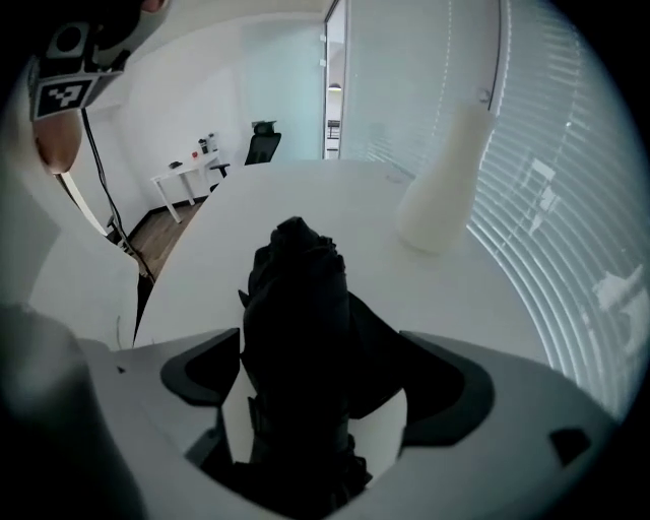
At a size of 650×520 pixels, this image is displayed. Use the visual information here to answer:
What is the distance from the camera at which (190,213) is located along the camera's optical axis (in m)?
1.501

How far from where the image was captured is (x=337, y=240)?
0.769 ft

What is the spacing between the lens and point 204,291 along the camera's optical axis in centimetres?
16.7

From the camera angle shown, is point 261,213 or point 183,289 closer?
point 183,289

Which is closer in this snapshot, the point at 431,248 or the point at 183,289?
the point at 183,289

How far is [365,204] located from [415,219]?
0.137 metres

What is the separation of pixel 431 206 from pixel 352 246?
0.403 feet

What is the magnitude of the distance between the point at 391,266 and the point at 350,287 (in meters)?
0.070

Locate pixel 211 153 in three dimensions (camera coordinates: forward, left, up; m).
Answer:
(1.170, 1.151, 1.085)

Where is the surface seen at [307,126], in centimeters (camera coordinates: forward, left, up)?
(147.8, 20.5, 158.7)

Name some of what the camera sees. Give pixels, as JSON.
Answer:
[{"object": "folded umbrella", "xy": [298, 325]}]

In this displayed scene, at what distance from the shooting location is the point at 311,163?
508 millimetres

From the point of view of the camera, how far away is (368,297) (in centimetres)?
17.3

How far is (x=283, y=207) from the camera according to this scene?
0.294 meters

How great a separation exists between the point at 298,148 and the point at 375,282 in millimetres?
1967

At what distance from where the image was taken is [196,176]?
4.490 feet

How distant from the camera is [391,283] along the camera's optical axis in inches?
7.28

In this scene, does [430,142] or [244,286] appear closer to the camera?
[244,286]
